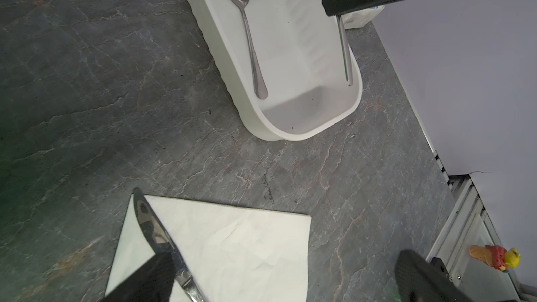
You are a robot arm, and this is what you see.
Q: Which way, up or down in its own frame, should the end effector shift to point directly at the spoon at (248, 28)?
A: up
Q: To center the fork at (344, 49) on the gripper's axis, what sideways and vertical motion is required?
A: right: 88 mm, up: 50 mm
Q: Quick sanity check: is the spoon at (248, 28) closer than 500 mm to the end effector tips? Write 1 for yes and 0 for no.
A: 1
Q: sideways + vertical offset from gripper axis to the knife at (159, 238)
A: left: 109 mm, down: 84 mm
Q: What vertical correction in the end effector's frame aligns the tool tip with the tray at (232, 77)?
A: up: 34 mm
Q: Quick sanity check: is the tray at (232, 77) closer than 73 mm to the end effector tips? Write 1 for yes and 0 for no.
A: 0
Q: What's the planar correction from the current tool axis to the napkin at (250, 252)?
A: left: 30 mm, down: 128 mm
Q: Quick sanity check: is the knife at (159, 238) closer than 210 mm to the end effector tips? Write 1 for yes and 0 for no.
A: 1
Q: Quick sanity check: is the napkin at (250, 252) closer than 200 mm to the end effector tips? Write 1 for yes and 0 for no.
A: 1
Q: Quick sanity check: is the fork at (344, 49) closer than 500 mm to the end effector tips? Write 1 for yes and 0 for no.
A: 1
